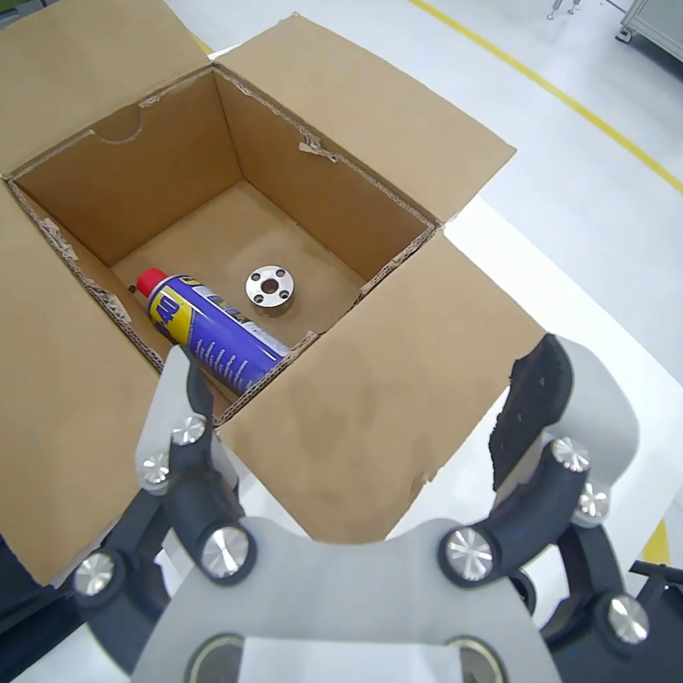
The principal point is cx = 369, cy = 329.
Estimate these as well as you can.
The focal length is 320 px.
Where would the cylindrical bearing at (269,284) be in the camera's coordinate system (x right, y down, z forward)? Give x, y, z in millimetres. (-115, -60, 391)
